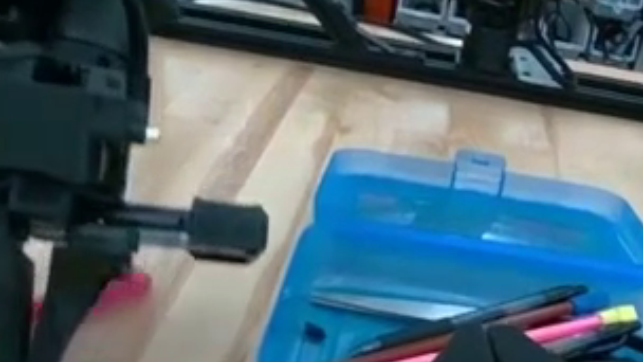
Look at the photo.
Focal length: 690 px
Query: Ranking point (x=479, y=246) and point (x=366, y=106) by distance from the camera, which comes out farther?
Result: Point (x=366, y=106) is further away.
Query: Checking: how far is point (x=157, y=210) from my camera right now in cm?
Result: Close to 31.2 centimeters.
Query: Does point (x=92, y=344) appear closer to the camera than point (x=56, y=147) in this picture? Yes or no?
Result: no
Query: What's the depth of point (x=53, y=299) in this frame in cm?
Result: Looks like 29.3 centimeters.
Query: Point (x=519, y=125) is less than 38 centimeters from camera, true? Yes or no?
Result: no
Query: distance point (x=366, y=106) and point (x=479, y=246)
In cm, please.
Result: Best guess: 27.3 centimeters.
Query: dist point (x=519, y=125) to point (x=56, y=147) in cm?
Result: Around 46.3 centimeters.
